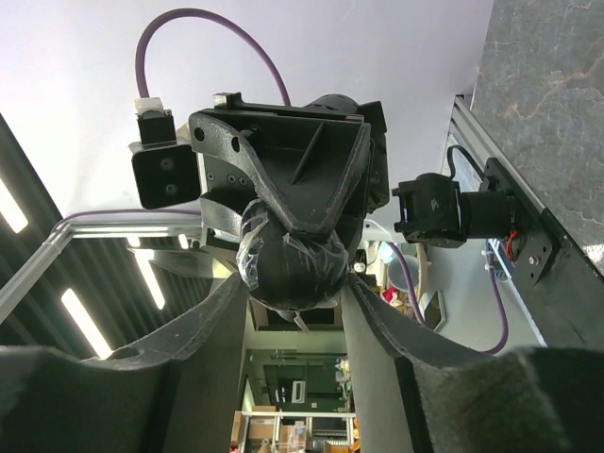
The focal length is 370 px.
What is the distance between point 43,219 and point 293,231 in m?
2.582

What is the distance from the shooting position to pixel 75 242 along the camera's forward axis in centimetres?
257.5

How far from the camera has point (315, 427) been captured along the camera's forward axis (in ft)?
11.561

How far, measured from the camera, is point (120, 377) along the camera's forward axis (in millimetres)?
44

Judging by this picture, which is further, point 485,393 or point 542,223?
point 542,223

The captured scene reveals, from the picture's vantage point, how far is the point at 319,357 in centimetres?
461.2

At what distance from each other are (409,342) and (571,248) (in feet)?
1.256

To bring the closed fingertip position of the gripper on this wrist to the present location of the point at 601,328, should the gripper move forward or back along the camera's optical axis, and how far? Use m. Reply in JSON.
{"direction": "forward", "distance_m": 0.177}

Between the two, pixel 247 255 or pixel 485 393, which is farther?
pixel 247 255

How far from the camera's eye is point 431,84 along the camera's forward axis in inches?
26.75

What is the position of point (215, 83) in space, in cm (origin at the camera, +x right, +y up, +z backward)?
(-16.1, 27.4, -70.0)

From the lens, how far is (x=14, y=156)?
1967 millimetres

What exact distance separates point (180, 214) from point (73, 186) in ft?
0.850

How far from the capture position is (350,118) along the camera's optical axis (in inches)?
7.52

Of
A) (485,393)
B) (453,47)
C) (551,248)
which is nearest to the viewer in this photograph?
(485,393)

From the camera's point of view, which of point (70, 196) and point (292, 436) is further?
point (292, 436)

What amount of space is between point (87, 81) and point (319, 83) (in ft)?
1.477

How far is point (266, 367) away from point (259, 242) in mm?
4852

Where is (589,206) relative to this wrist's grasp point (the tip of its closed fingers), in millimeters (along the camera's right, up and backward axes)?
(273, 41, -193)

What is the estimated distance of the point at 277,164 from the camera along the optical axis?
17.5cm

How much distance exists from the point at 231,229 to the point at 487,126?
1.627ft

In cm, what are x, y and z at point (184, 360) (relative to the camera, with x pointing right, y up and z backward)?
(-2.1, -2.4, -6.6)

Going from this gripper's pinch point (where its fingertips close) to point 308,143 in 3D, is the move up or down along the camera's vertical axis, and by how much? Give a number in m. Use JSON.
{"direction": "up", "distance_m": 0.063}

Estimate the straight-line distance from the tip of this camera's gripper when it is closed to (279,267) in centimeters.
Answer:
2.5

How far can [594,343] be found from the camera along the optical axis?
1.097 ft

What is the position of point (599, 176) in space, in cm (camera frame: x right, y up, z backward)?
(27.0, 4.6, -32.9)

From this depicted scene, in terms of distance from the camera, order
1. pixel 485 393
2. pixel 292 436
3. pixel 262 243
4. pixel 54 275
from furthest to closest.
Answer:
pixel 292 436 → pixel 54 275 → pixel 262 243 → pixel 485 393
